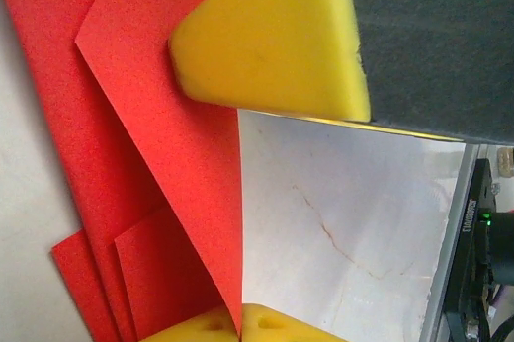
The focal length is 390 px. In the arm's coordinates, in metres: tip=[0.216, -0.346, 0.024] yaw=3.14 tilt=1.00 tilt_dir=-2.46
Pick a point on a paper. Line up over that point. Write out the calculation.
Paper: pixel (171, 112)
Spot straight below the gripper: (212, 319)
Offset right in the image ≈ -0.022 m
Offset up in the image ≈ 0.048 m
Image right, in the arm's axes = (cos(yaw), sin(yaw)) = (cos(3.14), sin(3.14)) = (-1.000, 0.002)
Image up, in the arm's axes = (-sin(yaw), cos(yaw)) = (-0.002, -1.000)
Move = offset right × image right + offset up × image up = -0.022 × (-1.000, 0.002) + 0.048 × (-0.002, -1.000) = (0.022, -0.048) m
Target = tip + move = (0.216, -0.346) + (0.022, -0.048) = (0.238, -0.394) m
Length of the move = √(0.022² + (-0.048)²) = 0.053 m
Lined up before moving (within 0.02 m)? 0.053 ≥ 0.02, so no
